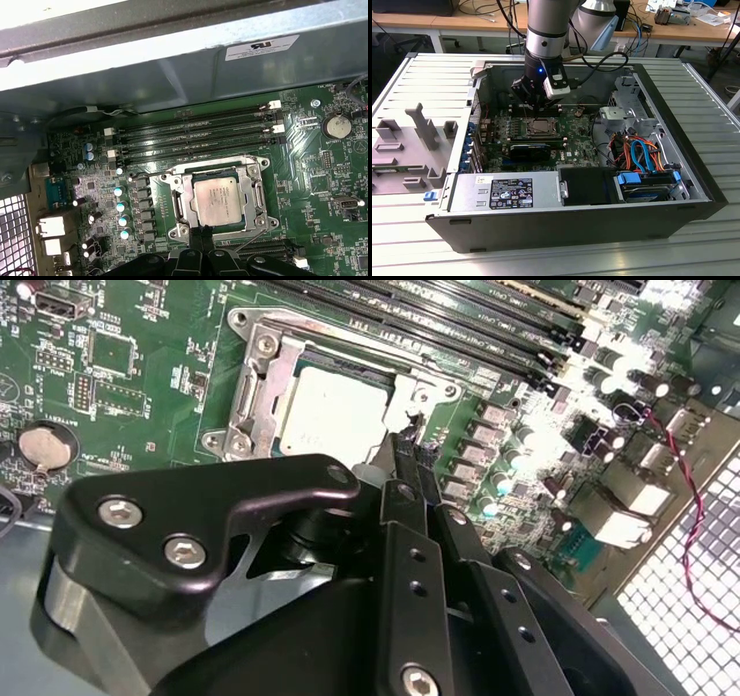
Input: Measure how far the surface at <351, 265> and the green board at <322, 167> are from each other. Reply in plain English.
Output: 3.6 in or so.
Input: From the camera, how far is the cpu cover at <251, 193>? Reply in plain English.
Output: Its depth is about 7.9 in.
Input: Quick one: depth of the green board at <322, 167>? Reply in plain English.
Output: Roughly 8.0 in from the viewpoint.
